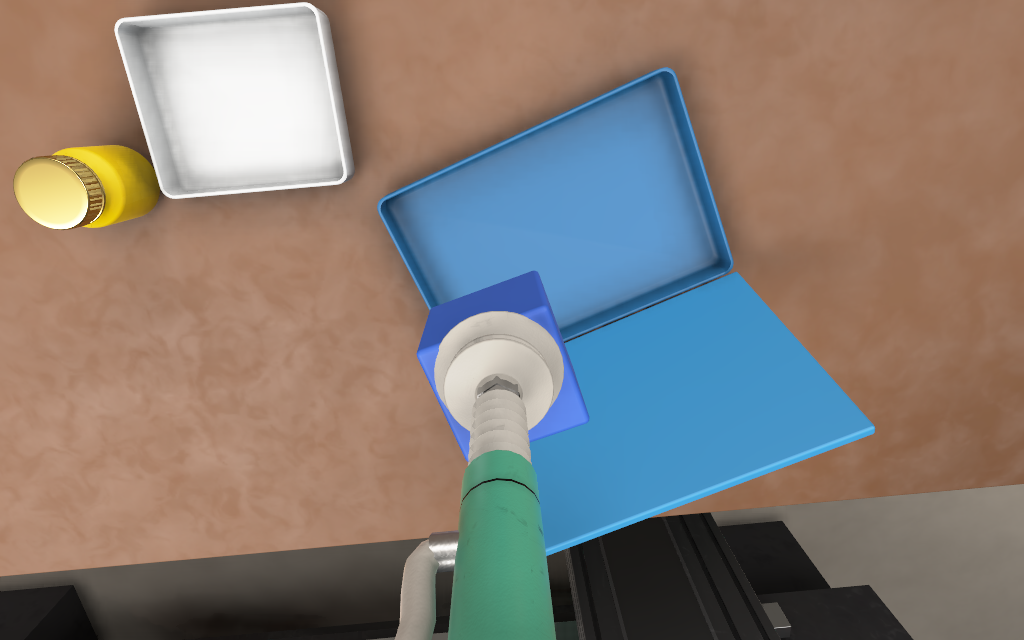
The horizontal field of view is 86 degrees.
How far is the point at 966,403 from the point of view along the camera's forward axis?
1.878 ft

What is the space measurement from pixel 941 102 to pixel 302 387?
0.63m

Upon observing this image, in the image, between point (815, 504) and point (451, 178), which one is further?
point (815, 504)

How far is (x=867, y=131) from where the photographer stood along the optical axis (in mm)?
477

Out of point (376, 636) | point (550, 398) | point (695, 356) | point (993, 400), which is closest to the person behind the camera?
point (550, 398)

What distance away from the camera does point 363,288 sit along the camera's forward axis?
0.51m

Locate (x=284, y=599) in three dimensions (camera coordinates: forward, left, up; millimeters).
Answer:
(1624, 667, -819)

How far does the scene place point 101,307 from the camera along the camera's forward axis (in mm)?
507

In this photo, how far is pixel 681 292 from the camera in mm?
489

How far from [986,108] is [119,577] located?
209.0 cm

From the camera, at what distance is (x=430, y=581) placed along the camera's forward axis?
103 mm

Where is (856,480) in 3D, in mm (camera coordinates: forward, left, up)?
(600, -373, -174)

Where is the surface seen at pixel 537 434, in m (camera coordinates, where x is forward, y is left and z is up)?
(0.199, -0.009, -0.041)

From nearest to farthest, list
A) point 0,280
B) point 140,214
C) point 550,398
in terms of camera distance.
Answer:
point 550,398, point 140,214, point 0,280

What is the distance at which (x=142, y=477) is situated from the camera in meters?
0.57

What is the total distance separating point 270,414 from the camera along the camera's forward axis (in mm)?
549

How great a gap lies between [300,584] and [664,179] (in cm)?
161.7

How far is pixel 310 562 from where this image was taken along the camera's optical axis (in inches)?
62.28

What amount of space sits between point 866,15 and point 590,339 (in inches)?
13.50

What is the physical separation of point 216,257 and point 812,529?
5.635ft

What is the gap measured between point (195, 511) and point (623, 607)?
62.1 cm

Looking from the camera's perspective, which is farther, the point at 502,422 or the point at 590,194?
the point at 590,194

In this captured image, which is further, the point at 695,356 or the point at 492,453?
the point at 695,356
